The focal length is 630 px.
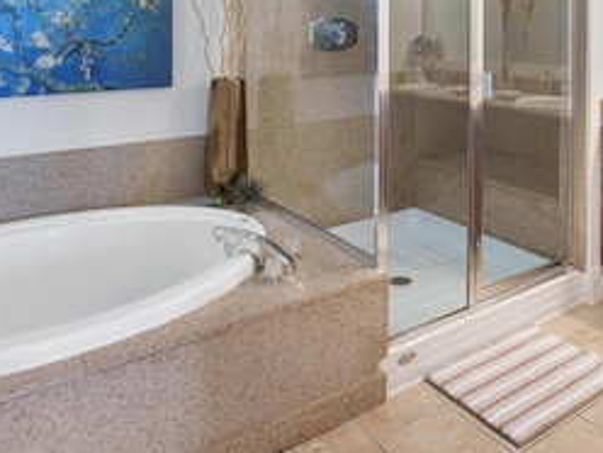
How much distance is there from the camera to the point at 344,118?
102 inches

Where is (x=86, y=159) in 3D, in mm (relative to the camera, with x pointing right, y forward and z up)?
(-882, 2763, 309)

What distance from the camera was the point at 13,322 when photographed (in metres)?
2.45

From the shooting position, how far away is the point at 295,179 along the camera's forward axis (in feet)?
9.41

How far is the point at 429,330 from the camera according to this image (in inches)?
97.2

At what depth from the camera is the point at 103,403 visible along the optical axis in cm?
174

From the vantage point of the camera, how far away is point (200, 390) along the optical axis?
1884 millimetres

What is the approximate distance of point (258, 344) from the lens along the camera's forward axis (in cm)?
195

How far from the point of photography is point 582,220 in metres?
2.84

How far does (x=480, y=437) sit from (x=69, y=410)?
1231mm

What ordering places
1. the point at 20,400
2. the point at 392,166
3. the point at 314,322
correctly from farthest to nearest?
the point at 392,166 → the point at 314,322 → the point at 20,400

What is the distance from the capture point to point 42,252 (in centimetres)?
250

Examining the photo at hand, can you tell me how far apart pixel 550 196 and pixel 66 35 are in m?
2.26

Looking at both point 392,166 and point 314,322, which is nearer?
point 314,322

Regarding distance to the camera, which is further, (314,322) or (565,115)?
(565,115)

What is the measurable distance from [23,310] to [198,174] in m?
0.93

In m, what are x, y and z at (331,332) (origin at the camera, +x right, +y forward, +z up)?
(0.12, 2.11, -0.32)

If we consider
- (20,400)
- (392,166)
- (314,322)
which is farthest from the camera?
(392,166)

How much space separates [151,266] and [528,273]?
1644mm

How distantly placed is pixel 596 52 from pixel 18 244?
8.23 ft

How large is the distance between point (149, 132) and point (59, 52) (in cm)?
51

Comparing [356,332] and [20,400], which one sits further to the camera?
[356,332]

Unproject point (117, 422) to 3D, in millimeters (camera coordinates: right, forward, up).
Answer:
(-447, 1779, -475)
